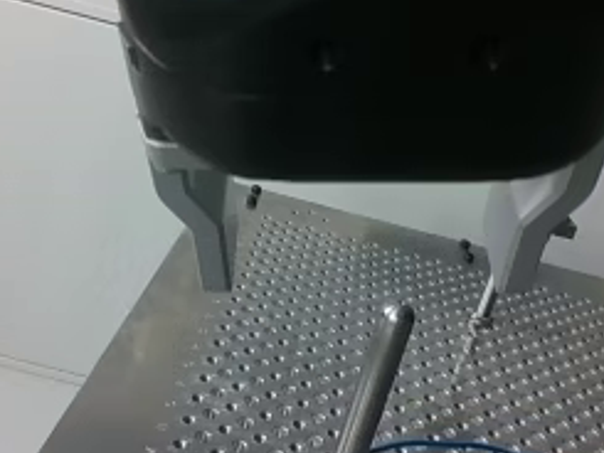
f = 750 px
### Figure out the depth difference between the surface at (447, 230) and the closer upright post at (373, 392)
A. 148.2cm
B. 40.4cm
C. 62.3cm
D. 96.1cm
D

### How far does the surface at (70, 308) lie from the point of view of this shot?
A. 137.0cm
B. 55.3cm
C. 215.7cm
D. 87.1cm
A

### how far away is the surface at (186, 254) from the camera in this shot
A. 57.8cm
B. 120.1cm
A

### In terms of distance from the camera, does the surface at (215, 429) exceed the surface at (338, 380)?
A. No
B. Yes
A

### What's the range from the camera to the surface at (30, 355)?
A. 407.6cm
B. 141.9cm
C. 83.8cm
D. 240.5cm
B

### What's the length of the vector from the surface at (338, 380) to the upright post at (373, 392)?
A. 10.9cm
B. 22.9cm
B

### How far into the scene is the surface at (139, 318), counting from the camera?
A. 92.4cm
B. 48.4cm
B

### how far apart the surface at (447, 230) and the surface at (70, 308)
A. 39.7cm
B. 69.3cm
B

